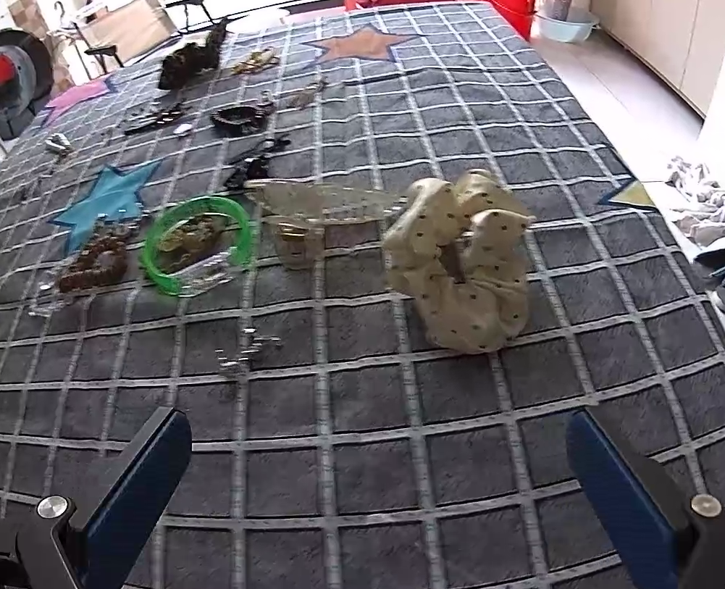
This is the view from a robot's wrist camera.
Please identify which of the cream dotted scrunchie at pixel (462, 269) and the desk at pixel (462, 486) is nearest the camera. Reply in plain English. It looks like the desk is nearer.
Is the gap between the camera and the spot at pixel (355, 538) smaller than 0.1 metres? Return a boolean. False
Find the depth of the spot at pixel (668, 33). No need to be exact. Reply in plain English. 1.15 metres from the camera.
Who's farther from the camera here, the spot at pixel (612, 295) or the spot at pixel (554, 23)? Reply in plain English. The spot at pixel (554, 23), it's more distant.
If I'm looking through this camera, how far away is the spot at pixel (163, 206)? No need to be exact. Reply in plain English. 0.33 metres, roughly.
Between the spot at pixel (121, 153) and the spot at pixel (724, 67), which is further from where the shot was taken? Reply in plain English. I'd go with the spot at pixel (724, 67).
